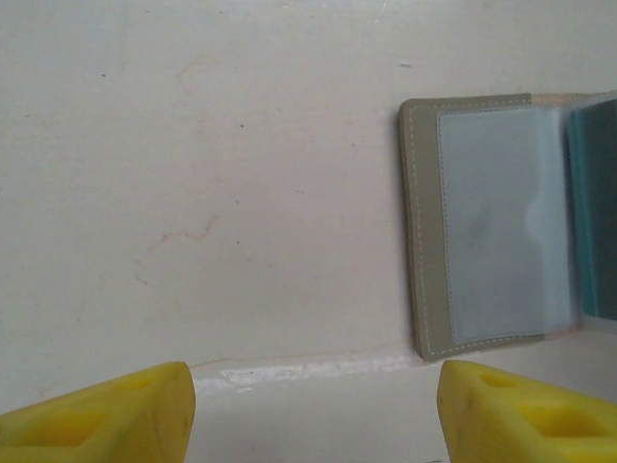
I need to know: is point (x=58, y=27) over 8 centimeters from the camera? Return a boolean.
True
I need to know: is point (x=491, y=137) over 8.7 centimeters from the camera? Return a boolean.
True
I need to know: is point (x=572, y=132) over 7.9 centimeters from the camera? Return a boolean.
True
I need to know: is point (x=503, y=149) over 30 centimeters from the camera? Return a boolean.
False
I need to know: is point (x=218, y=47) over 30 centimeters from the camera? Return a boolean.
False
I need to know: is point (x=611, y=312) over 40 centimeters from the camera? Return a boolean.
False
